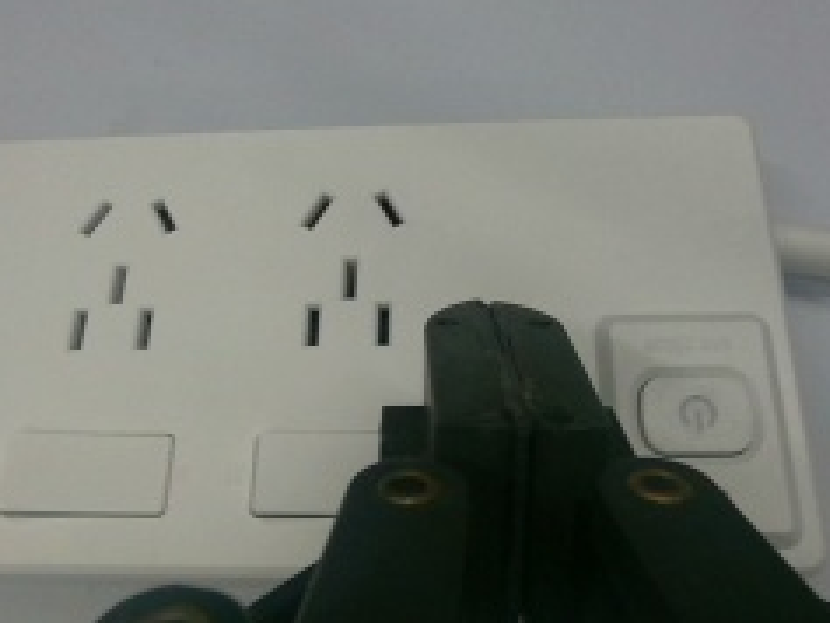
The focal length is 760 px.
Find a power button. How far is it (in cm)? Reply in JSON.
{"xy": [695, 404], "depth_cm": 12.5}
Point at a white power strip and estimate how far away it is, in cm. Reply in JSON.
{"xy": [50, 351], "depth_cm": 13.9}
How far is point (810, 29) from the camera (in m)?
0.18
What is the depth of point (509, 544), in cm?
7.6
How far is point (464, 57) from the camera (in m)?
0.19
